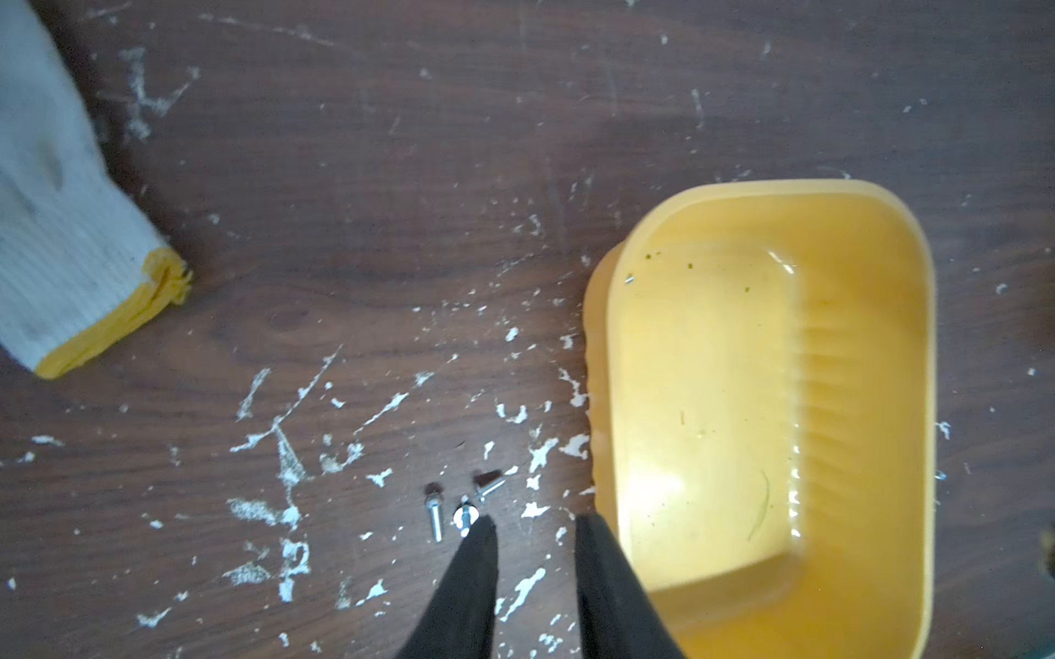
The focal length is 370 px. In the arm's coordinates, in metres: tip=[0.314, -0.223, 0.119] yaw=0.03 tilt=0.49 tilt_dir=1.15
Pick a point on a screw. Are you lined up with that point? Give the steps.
Screw: at (434, 500)
Spot straight below the gripper: (486, 418)
Offset right in the picture ≈ -0.028 m
Offset up in the picture ≈ -0.037 m
Picture right, in the arm's axes = (cos(yaw), sin(yaw)) = (cos(0.03), sin(0.03)) = (1.000, 0.030)
Picture up, in the arm's axes = (-sin(yaw), cos(yaw)) = (-0.030, 1.000)
Move = offset right · picture right + offset up · picture up = -0.028 · (1.000, 0.030) + (-0.037) · (-0.030, 1.000) = (-0.027, -0.038) m
Target = tip + move = (0.314, -0.223) + (-0.027, -0.038) = (0.287, -0.261) m
Length of the move = √((-0.027)² + (-0.038)²) = 0.047 m
Lined up (within 0.02 m)? 0.047 ≥ 0.02, so no
